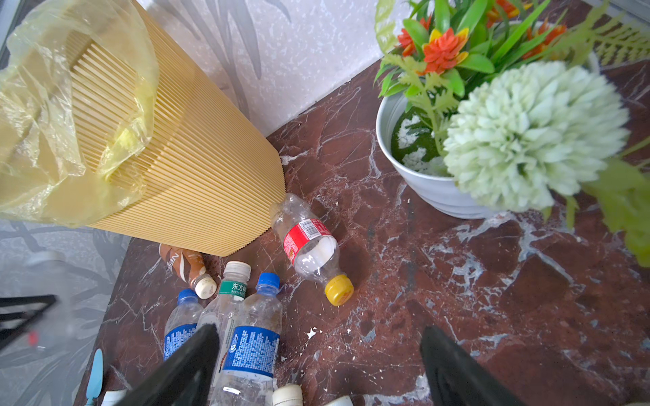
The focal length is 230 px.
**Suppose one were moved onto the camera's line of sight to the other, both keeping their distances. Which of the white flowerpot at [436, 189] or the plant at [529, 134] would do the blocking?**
The plant

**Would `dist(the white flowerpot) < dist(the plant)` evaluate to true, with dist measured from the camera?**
No

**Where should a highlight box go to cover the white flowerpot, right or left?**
Right

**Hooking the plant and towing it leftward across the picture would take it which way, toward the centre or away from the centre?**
Toward the centre

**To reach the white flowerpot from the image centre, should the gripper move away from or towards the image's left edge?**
Away from

